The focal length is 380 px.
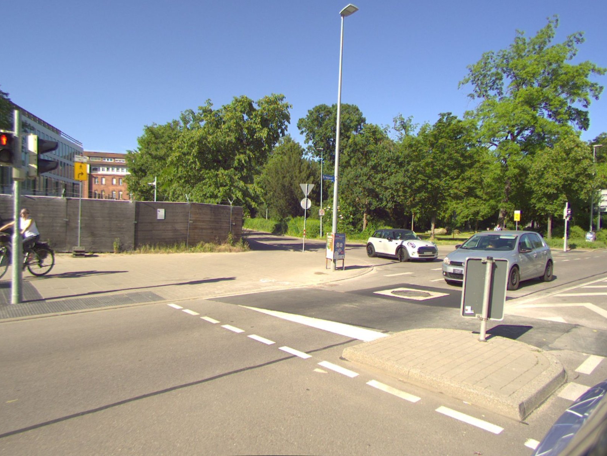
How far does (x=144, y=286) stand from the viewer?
8.71 m

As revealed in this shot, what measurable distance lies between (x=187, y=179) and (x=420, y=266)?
43.4 feet

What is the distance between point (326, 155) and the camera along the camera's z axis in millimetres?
75789

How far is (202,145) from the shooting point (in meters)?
20.2

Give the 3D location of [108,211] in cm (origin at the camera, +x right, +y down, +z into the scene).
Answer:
(-793, -64, 1476)

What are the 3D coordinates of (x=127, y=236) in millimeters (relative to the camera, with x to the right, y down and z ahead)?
(-7298, 327, 15099)

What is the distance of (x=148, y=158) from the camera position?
36.7 m

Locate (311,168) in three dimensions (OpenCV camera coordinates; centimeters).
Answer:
(100, -775, 5118)

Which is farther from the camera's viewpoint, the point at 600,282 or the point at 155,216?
the point at 155,216

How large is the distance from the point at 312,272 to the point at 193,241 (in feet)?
23.4

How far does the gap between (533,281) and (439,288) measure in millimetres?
3576

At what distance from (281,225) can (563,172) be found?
29232mm

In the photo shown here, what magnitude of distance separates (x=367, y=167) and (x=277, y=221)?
2697cm

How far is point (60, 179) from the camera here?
75.8 metres

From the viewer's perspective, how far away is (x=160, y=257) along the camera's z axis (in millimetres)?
14134

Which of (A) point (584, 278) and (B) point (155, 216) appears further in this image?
(B) point (155, 216)

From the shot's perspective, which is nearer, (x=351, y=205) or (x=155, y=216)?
(x=155, y=216)

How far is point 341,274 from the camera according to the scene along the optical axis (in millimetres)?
12077

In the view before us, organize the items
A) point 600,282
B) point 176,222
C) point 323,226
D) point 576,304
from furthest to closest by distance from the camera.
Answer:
1. point 323,226
2. point 176,222
3. point 600,282
4. point 576,304

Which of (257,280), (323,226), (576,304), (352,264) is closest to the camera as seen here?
(576,304)

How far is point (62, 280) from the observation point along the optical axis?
8844mm

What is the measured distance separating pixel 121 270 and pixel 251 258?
529 centimetres

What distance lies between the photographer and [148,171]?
37778 mm
